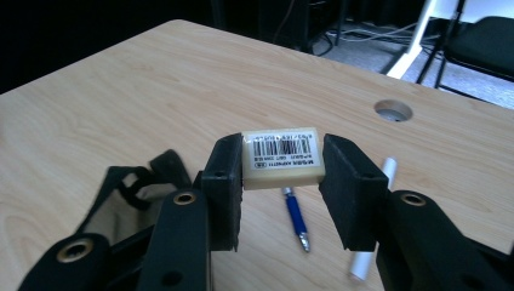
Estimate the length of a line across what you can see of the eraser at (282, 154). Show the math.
Physical size ~ 2.0 cm
Edges: (281, 130), (284, 187)
Apparent size = sqrt((284 - 281)**2 + (187 - 130)**2) = 57 px
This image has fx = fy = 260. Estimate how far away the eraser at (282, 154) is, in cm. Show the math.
Depth = focal length * physical size / apparent size = 260 * 2.0 / 57 = 9.1 cm
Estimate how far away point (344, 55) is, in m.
1.657
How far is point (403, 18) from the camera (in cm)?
182.4
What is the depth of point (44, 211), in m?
0.276
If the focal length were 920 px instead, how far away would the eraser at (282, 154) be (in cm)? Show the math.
Depth = focal length * physical size / apparent size = 920 * 2.0 / 57 = 32.3 cm
